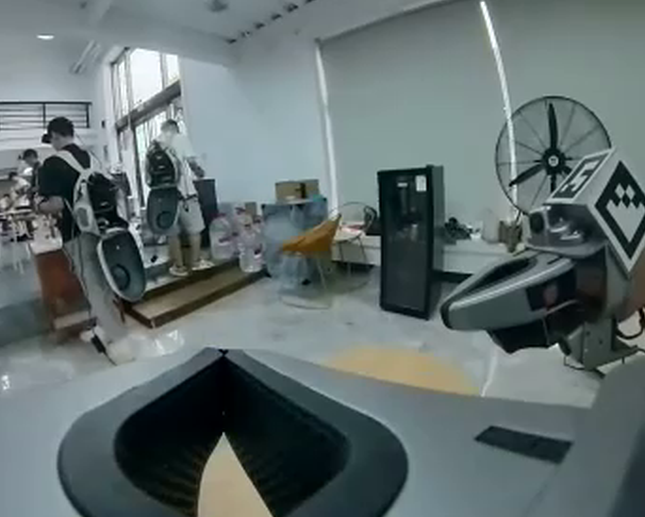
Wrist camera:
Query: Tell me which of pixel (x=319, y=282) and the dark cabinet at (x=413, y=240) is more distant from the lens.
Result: pixel (x=319, y=282)
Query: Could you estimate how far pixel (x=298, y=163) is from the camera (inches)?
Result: about 127.8 in
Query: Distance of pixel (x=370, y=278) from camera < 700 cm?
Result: yes
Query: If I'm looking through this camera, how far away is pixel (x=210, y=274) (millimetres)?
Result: about 2870 mm
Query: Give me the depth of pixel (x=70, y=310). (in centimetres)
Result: about 176.8 cm
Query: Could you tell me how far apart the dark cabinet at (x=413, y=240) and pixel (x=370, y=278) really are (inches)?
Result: about 39.8 in
